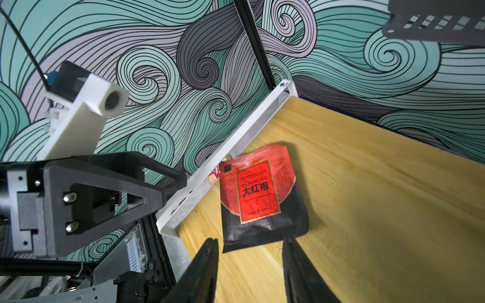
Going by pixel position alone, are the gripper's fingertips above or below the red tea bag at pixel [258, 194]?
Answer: The gripper's fingertips appear below the red tea bag at pixel [258, 194] in the shot.
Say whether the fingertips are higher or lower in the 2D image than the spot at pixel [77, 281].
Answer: The fingertips are higher in the 2D image.
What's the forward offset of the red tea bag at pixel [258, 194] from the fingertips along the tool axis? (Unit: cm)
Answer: Around 6.3 cm forward.
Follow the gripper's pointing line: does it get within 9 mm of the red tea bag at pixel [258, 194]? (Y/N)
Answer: N
